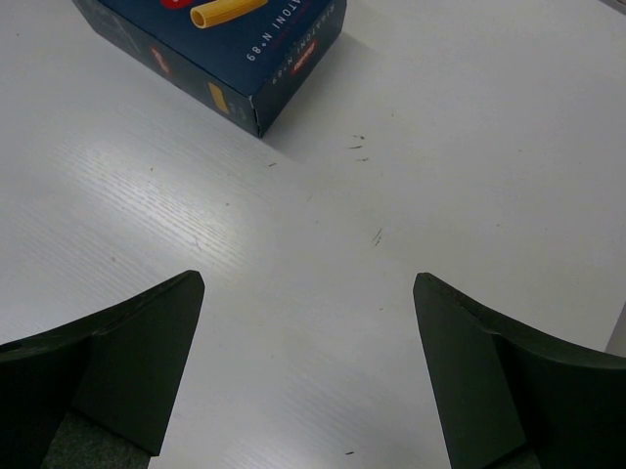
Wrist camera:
Which one is more distant from the lens: the spot at pixel <249, 211> or the spot at pixel <578, 63>?
A) the spot at pixel <249, 211> B) the spot at pixel <578, 63>
B) the spot at pixel <578, 63>

what depth is the spot at pixel <424, 179> at
A) 36.2 centimetres B) 54.6 centimetres C) 82.3 centimetres
A) 36.2 centimetres

Camera-to-spot at pixel <146, 80> range?
A) 35.7 centimetres B) 22.6 centimetres
A) 35.7 centimetres

